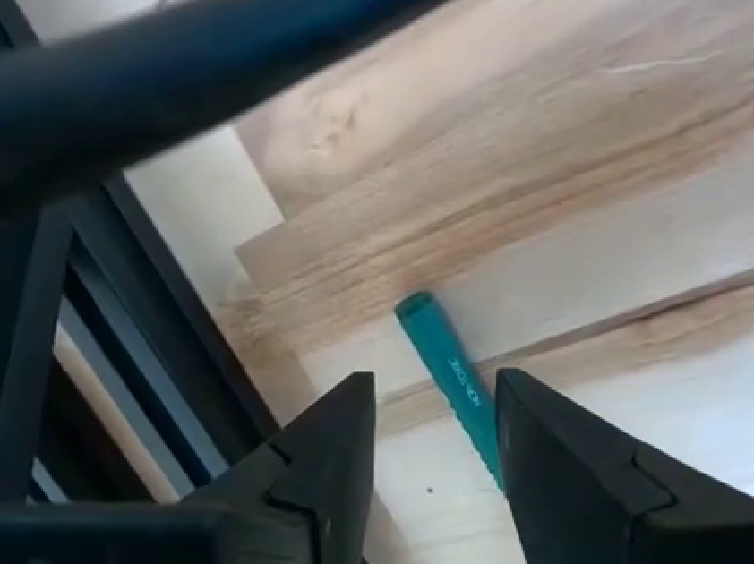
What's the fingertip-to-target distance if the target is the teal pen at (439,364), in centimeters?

approximately 0.7 cm

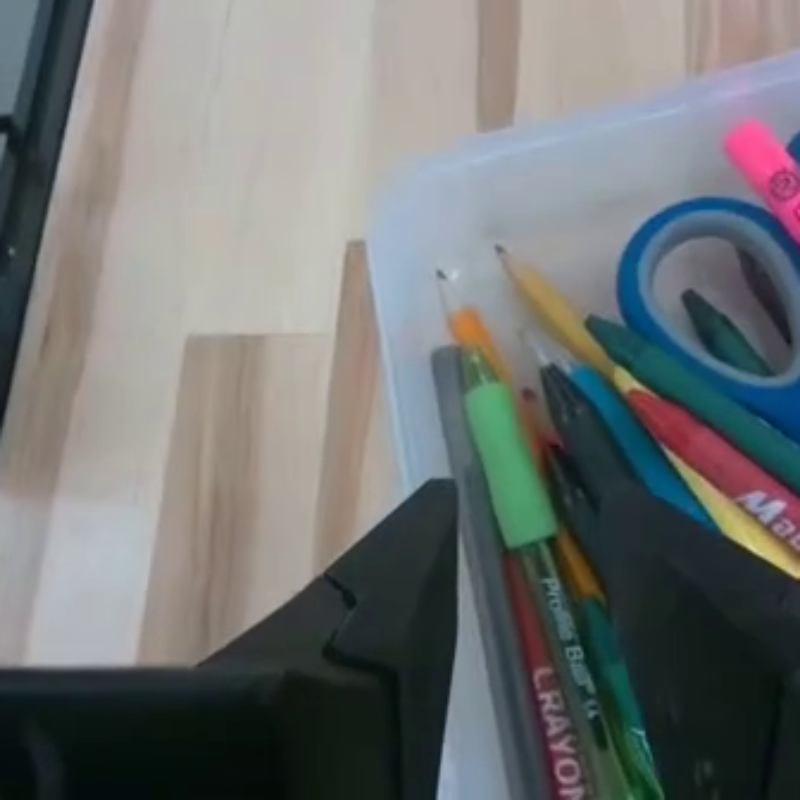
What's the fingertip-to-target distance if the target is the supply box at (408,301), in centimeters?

approximately 9.8 cm

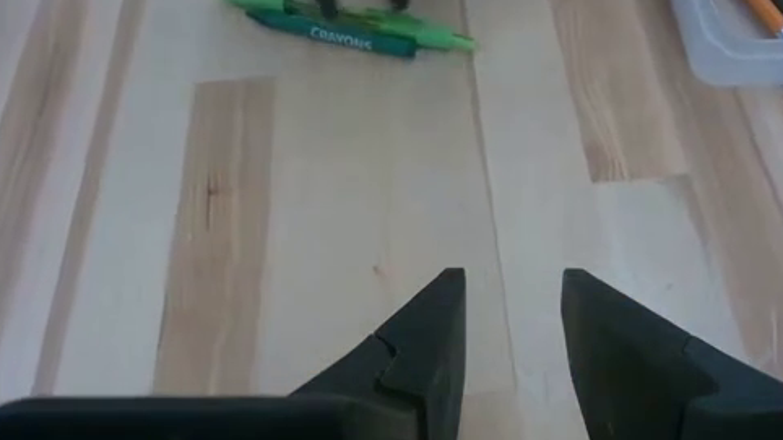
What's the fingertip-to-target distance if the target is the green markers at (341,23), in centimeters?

approximately 19.5 cm

